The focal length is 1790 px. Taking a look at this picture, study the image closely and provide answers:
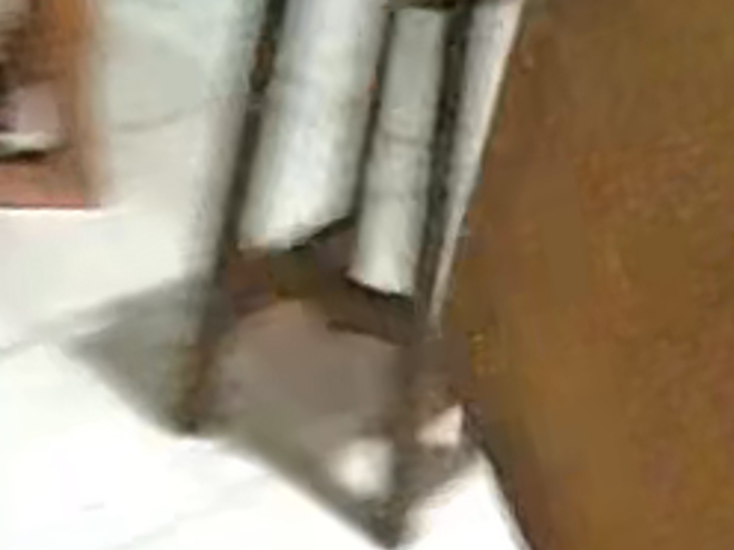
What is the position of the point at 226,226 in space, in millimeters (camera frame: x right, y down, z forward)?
(-173, -60, 2202)

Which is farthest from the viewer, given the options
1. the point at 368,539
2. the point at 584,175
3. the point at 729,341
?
the point at 368,539

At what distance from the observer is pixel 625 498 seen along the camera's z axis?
621 millimetres

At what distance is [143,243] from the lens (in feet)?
8.435

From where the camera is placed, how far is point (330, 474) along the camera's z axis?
216.7 centimetres

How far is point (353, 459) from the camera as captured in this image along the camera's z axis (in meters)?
2.144

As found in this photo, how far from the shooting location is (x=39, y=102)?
2.591m

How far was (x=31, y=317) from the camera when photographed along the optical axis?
2.536 metres

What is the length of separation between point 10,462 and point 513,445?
1.669 meters

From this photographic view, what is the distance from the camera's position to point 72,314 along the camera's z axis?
2.540 meters

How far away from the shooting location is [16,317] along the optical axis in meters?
2.536

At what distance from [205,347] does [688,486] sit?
5.585ft

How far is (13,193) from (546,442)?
2022mm

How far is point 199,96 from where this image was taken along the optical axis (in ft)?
8.456

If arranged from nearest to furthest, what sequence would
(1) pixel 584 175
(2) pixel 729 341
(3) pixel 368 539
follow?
1. (2) pixel 729 341
2. (1) pixel 584 175
3. (3) pixel 368 539

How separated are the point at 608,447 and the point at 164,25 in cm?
201.1

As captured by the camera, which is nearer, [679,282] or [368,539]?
[679,282]

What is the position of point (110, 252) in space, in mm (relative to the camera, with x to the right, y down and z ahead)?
(-370, -32, 2574)

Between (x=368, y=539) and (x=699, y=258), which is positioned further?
(x=368, y=539)

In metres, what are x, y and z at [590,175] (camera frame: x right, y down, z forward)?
(0.077, -0.034, 0.626)

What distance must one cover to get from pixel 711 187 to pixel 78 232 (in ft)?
6.794

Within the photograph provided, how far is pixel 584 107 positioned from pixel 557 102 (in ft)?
0.080
